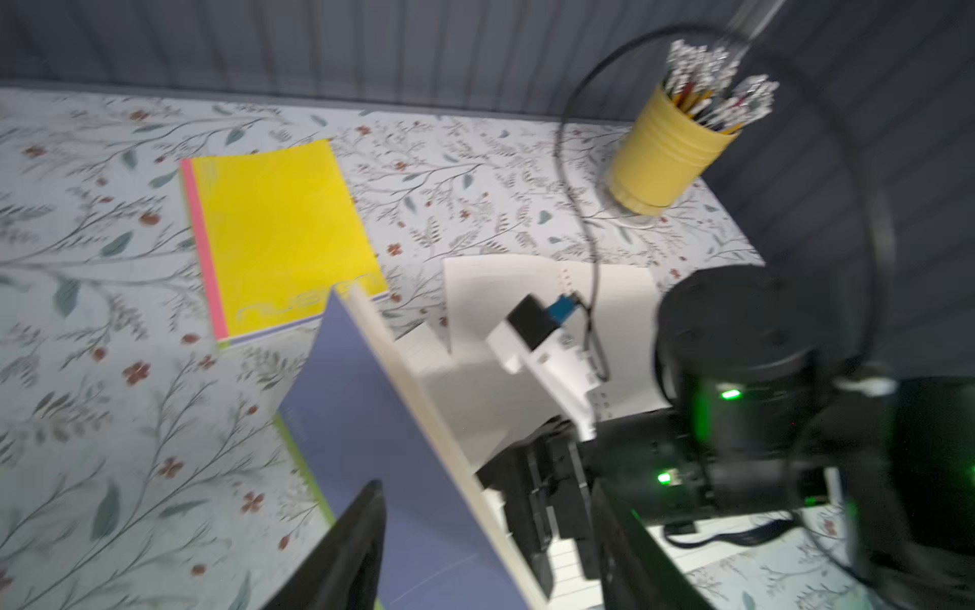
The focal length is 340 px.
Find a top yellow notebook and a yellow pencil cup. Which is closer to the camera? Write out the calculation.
Top yellow notebook: at (282, 242), depth ≈ 34.8 cm
Yellow pencil cup: at (668, 149), depth ≈ 43.0 cm
Comparison: 34.8 < 43.0
Closer to the camera: top yellow notebook
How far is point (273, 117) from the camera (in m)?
0.438
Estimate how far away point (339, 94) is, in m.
0.511
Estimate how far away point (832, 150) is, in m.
0.535
